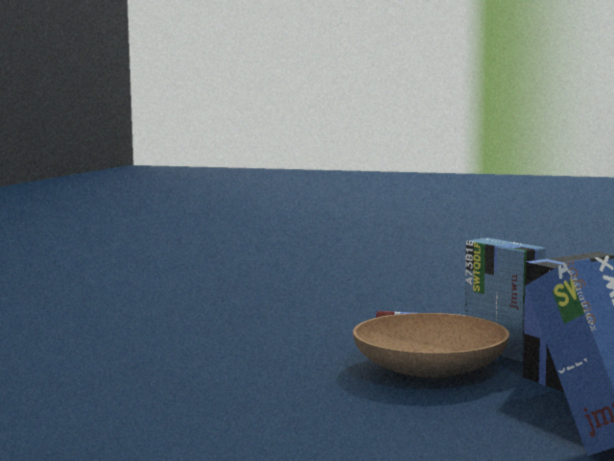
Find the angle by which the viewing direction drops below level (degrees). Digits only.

9

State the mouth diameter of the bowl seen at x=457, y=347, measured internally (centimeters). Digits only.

9

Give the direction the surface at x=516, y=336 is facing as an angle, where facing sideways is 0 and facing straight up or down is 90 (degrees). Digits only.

0

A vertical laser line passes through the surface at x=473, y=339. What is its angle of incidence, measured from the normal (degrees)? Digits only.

40

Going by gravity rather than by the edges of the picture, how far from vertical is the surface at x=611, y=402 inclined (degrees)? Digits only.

0

